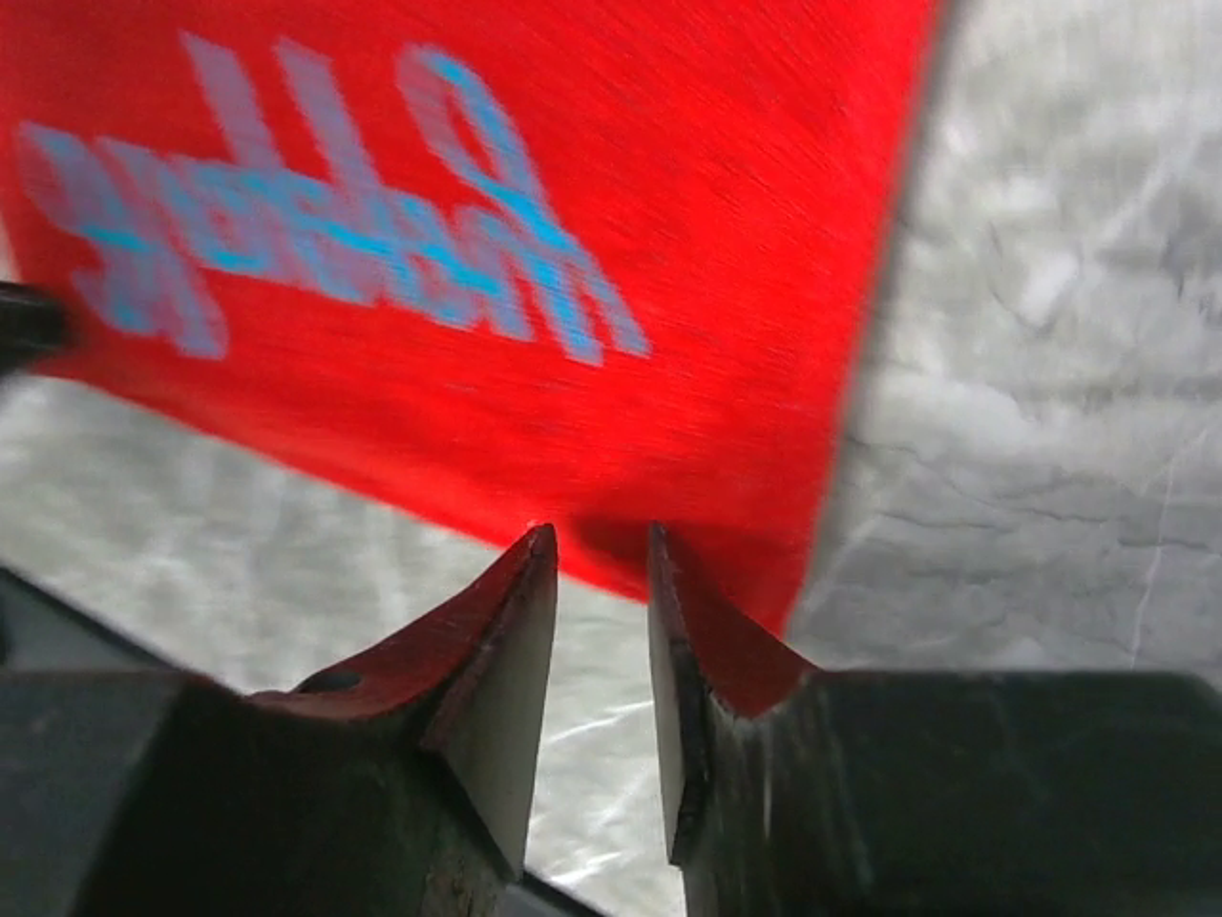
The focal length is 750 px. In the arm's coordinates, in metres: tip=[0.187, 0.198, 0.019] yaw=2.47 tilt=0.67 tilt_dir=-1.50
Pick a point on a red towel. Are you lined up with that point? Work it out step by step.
Red towel: at (503, 266)
Spot straight below the gripper: (633, 518)
Gap right in the picture ≈ -0.028 m
Gap up in the picture ≈ 0.051 m
Picture right, in the arm's axes = (cos(yaw), sin(yaw)) = (cos(2.47), sin(2.47)) = (-0.783, 0.622)
Picture up, in the arm's axes = (-sin(yaw), cos(yaw)) = (-0.622, -0.783)
Move = gap right × picture right + gap up × picture up = -0.028 × (-0.783, 0.622) + 0.051 × (-0.622, -0.783) = (-0.010, -0.057) m
Goal = tip + move = (0.187, 0.198) + (-0.010, -0.057) = (0.177, 0.141) m
Length of the move = √((-0.010)² + (-0.057)²) = 0.058 m
Lined up (within 0.02 m)? 0.058 ≥ 0.02, so no
